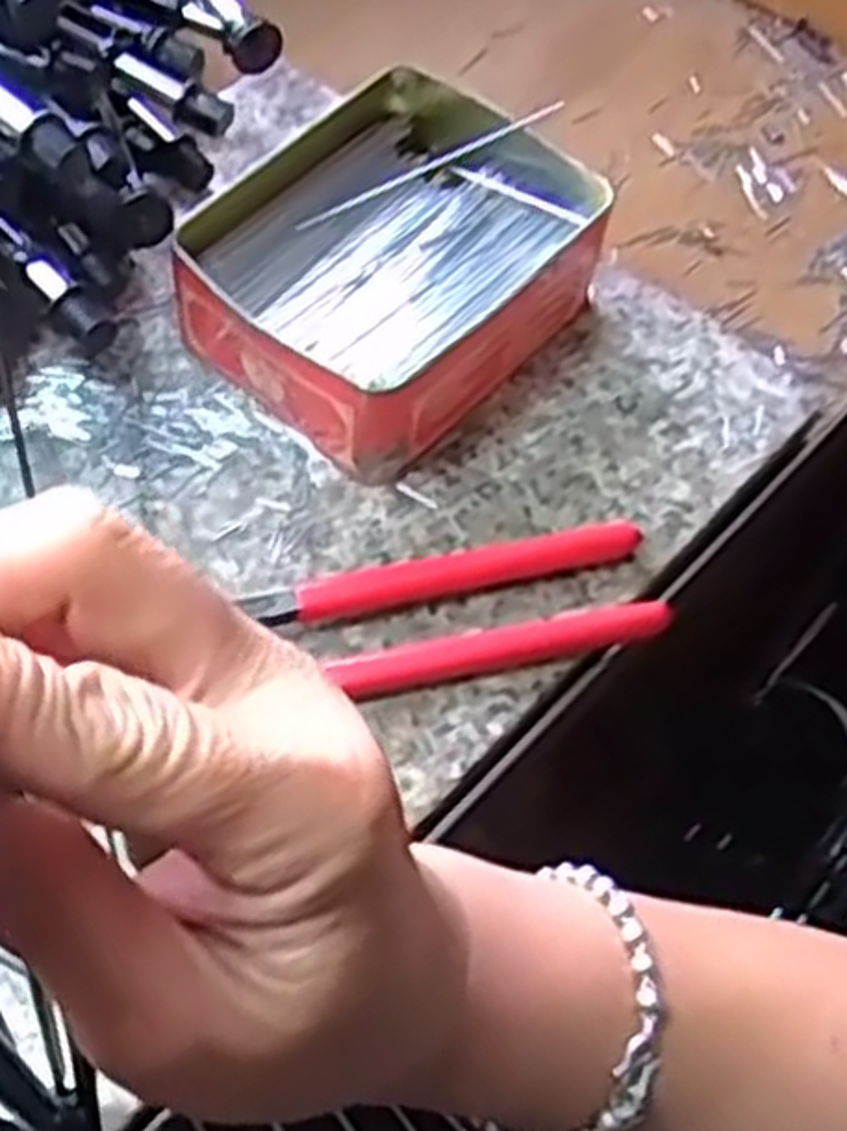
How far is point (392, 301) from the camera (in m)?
0.420
